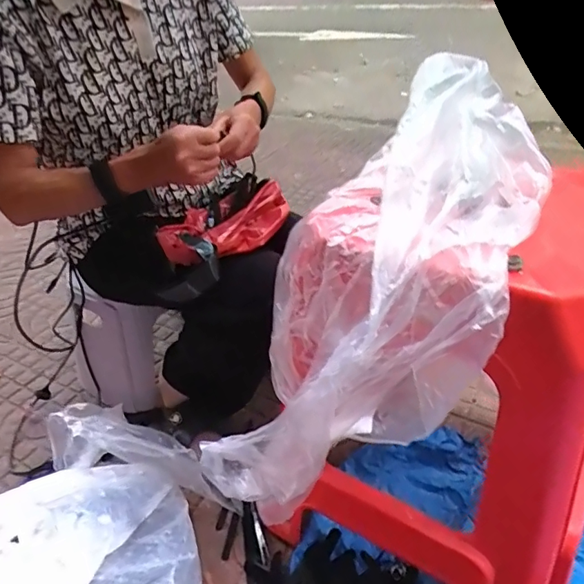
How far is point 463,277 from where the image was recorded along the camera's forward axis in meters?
0.42

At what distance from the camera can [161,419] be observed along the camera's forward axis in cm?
95.4

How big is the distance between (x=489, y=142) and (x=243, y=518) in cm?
63.0

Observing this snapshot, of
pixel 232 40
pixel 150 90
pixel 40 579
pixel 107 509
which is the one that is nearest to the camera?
pixel 40 579

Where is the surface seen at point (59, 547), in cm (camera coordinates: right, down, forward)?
(-27.1, 29.8, 57.9)

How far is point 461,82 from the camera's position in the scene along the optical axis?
512 mm

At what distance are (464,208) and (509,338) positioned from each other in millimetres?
120

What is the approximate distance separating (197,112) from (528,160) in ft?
1.97

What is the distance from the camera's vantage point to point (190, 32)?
0.85 meters

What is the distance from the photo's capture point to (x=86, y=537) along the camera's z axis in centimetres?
59.1

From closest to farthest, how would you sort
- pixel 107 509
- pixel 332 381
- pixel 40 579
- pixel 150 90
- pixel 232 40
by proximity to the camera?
pixel 332 381, pixel 40 579, pixel 107 509, pixel 150 90, pixel 232 40

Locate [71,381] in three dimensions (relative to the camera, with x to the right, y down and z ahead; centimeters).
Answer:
(-47.3, 19.2, 106.3)

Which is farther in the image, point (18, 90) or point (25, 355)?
point (25, 355)

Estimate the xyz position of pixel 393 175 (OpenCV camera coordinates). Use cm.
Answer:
(9.5, -10.8, 46.2)

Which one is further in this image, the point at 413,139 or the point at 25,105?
the point at 25,105

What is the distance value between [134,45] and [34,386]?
0.73 meters

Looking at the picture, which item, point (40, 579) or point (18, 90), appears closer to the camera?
point (40, 579)

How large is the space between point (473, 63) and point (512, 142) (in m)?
0.13

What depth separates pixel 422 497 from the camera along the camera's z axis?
31.13 inches

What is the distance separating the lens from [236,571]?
27.97 inches

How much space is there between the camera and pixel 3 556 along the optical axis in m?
0.55

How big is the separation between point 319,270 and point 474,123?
224 mm

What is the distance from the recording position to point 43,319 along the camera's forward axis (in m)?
1.24
